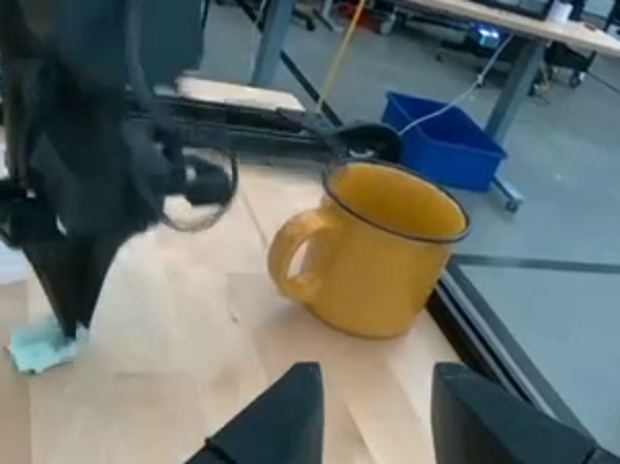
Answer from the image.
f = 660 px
How wide is the orange mug, for grasping purposes? No need to be exact. Spell it out.
Answer: ten centimetres
what depth is the orange mug at
No need to be exact. Spell it out.
Answer: forty-six centimetres
